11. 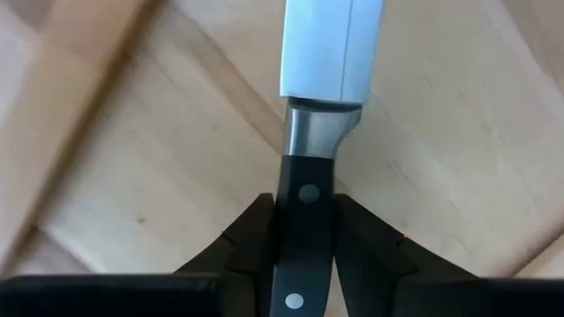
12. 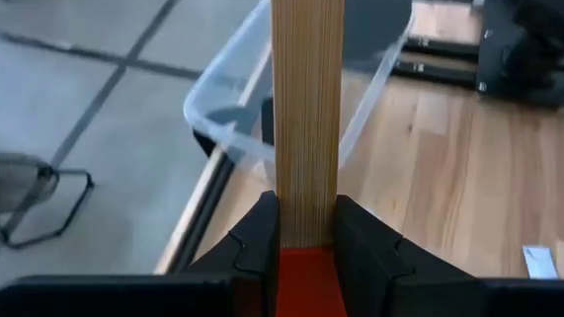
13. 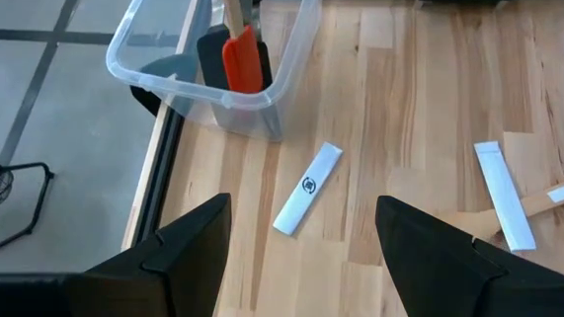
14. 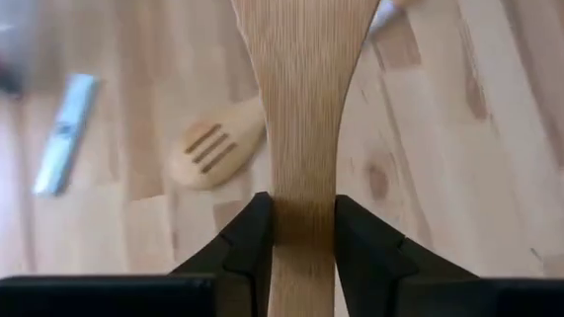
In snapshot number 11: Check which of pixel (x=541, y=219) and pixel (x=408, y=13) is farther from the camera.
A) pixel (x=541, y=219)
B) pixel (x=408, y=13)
A)
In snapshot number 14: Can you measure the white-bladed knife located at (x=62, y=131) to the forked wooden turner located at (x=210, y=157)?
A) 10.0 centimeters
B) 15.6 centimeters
B)
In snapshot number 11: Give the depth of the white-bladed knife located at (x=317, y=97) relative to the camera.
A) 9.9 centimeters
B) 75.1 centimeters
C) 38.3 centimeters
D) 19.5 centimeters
A)
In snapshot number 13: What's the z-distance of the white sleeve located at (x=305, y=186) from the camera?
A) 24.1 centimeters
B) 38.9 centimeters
B)
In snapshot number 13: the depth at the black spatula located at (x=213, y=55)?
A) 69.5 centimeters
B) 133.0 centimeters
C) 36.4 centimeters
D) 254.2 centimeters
C)
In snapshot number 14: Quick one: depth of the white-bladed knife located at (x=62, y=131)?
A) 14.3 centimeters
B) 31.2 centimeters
B)
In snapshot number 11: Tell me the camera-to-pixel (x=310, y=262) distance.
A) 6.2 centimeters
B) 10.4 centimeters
B)
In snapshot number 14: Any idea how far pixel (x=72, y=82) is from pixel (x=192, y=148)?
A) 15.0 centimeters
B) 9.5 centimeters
A)
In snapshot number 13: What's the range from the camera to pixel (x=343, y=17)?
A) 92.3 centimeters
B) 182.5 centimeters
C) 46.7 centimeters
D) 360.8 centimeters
C)
